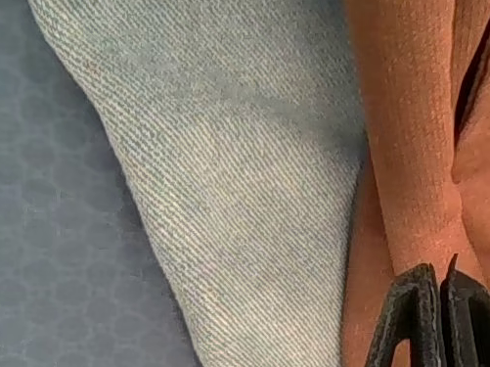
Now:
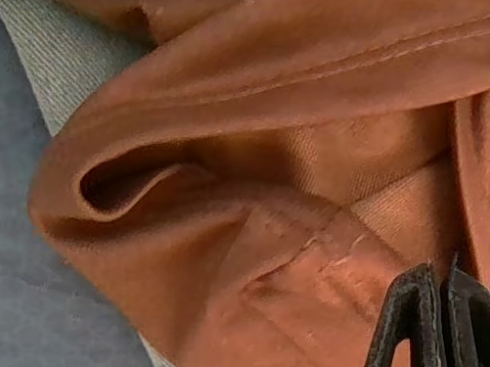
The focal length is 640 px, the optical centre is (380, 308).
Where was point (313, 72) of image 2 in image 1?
out of view
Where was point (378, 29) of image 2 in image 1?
out of view
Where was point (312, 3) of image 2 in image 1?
out of view
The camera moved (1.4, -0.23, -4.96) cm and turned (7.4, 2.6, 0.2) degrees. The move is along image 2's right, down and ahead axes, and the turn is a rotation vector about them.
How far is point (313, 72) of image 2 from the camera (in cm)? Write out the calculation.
Same point in image 1: out of view, so can't triangulate
Depth ≈ 16.4 cm
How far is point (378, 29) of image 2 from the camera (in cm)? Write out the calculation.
Same point in image 1: out of view, so can't triangulate
Depth ≈ 16.6 cm
